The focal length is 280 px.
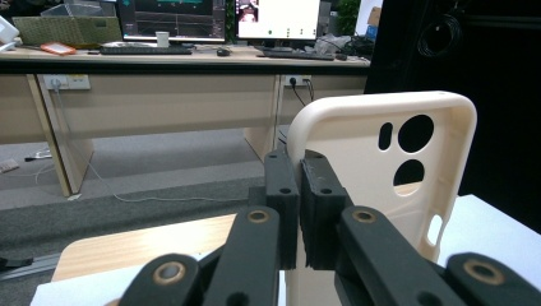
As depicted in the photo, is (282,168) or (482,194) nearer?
(282,168)

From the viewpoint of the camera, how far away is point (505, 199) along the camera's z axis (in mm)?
1056

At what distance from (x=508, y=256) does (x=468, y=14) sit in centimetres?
106.1

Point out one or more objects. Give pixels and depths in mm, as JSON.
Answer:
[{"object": "case", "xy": [383, 185], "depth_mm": 174}]

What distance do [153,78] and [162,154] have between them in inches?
28.71

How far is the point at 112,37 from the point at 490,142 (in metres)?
1.880

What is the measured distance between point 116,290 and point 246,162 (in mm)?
1654

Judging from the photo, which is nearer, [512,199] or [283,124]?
[512,199]

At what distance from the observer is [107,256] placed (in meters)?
0.411

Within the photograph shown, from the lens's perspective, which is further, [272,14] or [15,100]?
[272,14]

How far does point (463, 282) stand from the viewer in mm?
51

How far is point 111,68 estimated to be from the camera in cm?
103.7

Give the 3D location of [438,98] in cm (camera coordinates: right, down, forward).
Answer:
(9.5, -3.1, 15.4)

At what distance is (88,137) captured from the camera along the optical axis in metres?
1.427

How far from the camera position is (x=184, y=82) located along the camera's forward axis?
4.858ft

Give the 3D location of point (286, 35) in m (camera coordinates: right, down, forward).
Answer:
(0.116, -0.817, 1.901)

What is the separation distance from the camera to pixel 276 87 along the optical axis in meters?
1.669

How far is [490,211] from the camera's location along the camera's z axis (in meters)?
0.579
